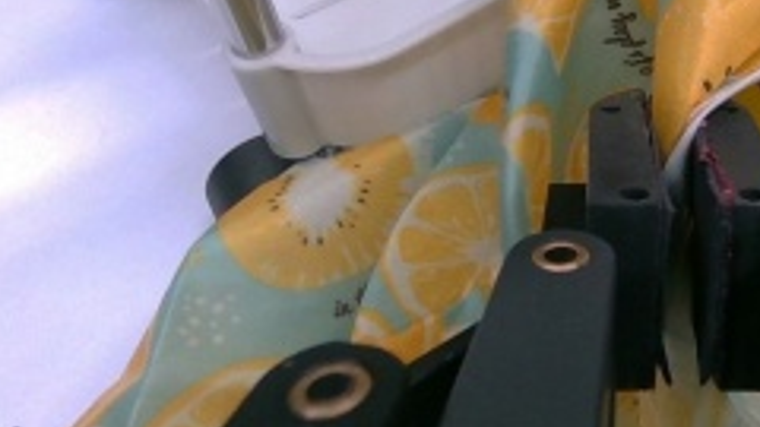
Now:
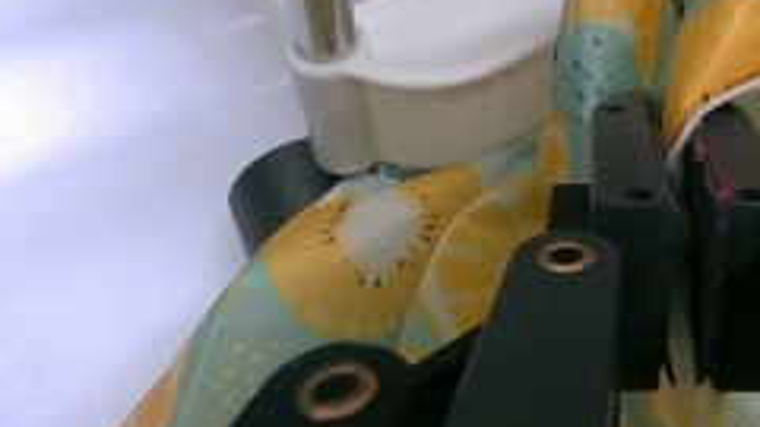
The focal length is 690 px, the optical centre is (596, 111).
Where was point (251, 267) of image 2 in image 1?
[208, 235]
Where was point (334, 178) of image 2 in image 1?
[288, 162]
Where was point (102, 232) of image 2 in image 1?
[105, 236]
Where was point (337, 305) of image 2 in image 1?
[285, 261]
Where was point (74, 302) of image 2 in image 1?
[83, 295]
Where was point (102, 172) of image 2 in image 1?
[103, 186]
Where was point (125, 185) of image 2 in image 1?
[123, 195]
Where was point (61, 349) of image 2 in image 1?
[74, 334]
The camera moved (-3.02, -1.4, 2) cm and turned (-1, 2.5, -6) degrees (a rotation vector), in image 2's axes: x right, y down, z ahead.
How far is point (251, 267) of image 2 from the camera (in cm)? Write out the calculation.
Same point in image 1: (208, 235)
Lens distortion: small
Corrected for the turn = (208, 235) rotated by (1, -2.5, 6) degrees = (158, 182)
Shift in x = 158 - 251 = -93 px
Pixels from centre = 158 - 596 = -438 px
Depth = (focal length × move right - pixels from centre × move ahead) / shift = (690 × (-3.02) - (-438) × 2) / (-93) = (-2083.8 - (-876)) / (-93) = -1207.8 / (-93) = 13.0 cm
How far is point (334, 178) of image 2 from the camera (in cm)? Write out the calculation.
Same point in image 1: (288, 162)
Lens distortion: small
Corrected for the turn = (288, 162) rotated by (1, -2.5, 6) degrees = (248, 116)
Shift in x = 248 - 334 = -86 px
Pixels from centre = 248 - 596 = -348 px
Depth = (focal length × move right - pixels from centre × move ahead) / shift = (690 × (-3.02) - (-348) × 2) / (-86) = (-2083.8 - (-696)) / (-86) = -1387.8 / (-86) = 16.1 cm
